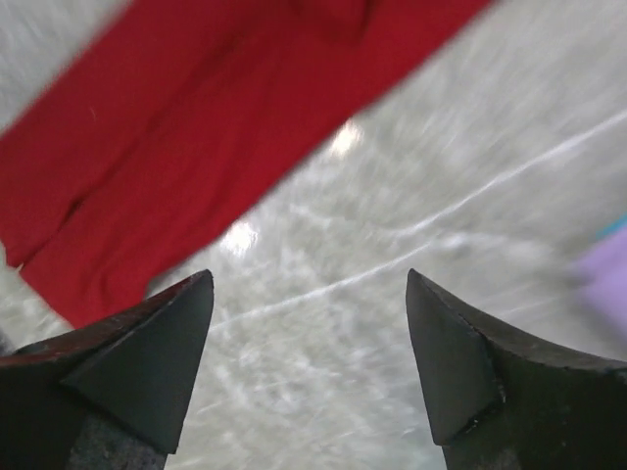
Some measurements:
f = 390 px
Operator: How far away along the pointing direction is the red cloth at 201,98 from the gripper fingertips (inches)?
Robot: The red cloth at 201,98 is 9.7in ahead.
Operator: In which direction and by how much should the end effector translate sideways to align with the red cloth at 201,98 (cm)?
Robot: 11.0cm left, roughly.
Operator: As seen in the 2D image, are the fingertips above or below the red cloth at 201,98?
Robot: In the 2D image, the fingertips are below the red cloth at 201,98.
